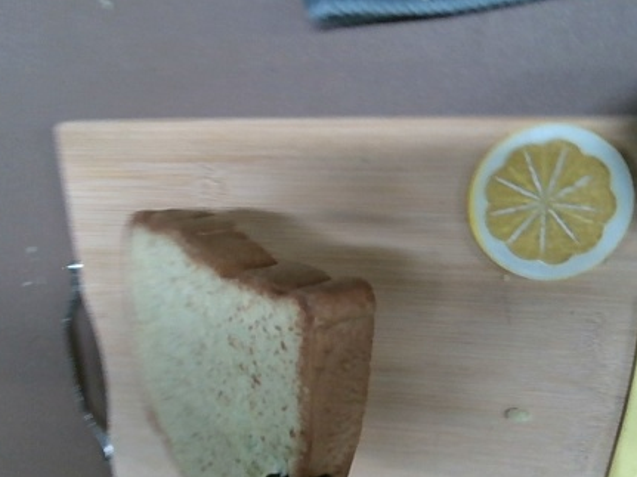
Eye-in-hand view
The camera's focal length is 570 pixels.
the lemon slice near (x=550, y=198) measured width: 6 cm
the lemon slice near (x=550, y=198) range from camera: 21 cm
